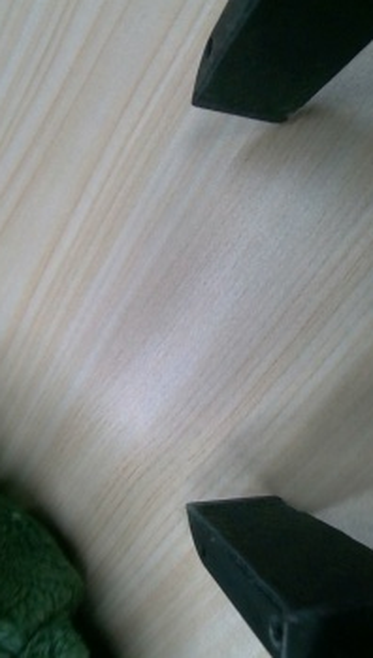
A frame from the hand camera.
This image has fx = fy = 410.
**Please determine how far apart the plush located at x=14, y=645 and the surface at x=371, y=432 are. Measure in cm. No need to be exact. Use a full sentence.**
The surface at x=371, y=432 lies at a distance from the plush located at x=14, y=645 of about 10 centimeters.

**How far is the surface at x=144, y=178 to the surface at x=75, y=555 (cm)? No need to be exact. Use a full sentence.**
Measured in 3D, the distance from the surface at x=144, y=178 to the surface at x=75, y=555 is 12 centimeters.

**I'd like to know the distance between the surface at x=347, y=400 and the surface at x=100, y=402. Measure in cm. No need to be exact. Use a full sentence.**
The distance separating the surface at x=347, y=400 and the surface at x=100, y=402 is roughly 7 centimeters.

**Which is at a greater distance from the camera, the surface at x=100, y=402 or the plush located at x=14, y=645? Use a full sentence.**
In terms of distance to the camera, between the surface at x=100, y=402 and the plush located at x=14, y=645 the larger belongs to the surface at x=100, y=402.

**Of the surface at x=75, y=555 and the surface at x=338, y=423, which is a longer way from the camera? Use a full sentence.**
Of the surface at x=75, y=555 and the surface at x=338, y=423, the one farther from the camera is the surface at x=75, y=555.

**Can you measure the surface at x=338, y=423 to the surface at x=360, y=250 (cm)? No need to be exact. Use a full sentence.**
Going straight from the surface at x=338, y=423 to the surface at x=360, y=250 covers 4 centimeters.

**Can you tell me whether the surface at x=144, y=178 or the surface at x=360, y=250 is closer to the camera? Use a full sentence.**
Between the surface at x=144, y=178 and the surface at x=360, y=250, the lens is nearest to the surface at x=360, y=250.

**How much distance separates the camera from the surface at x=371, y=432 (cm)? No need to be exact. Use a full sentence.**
Looking through the camera, the surface at x=371, y=432 is about 9 centimeters away.

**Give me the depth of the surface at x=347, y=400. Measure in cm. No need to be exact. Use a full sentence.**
Along the camera's viewing axis, the surface at x=347, y=400 is 9 centimeters out.

